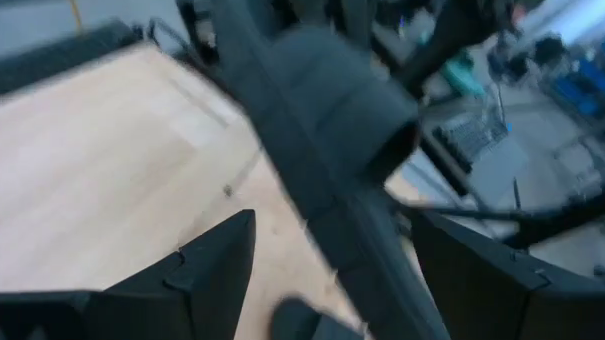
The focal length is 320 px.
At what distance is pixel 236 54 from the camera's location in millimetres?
152

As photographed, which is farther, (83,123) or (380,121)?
(83,123)

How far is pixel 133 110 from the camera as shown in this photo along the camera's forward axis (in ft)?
1.145

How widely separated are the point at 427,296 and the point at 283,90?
10.3 centimetres

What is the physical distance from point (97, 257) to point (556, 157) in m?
5.302

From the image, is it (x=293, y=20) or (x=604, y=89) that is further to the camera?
(x=604, y=89)

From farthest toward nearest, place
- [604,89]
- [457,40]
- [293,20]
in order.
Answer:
[604,89]
[457,40]
[293,20]

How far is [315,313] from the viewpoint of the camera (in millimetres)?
452

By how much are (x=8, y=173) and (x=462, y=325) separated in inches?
12.80

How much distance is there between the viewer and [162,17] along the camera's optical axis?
2.087 m

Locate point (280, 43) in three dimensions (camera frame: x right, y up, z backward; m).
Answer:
(-0.010, 0.056, -0.143)

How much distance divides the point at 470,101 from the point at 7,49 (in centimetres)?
190.7

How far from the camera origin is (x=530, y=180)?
138.88 inches

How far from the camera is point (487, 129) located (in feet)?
3.654

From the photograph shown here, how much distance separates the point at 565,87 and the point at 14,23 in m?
5.429

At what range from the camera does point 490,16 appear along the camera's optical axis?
0.408m

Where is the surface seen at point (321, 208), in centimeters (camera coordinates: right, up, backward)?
(0.8, -1.6, -13.7)

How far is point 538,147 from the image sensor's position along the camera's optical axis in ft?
13.333

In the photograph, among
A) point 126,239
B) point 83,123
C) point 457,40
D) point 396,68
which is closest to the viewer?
point 126,239

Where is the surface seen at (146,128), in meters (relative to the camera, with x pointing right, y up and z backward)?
(-0.165, 0.044, -0.345)

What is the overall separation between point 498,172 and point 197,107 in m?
0.945

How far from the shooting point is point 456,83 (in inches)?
40.36

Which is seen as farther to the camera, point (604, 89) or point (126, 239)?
point (604, 89)
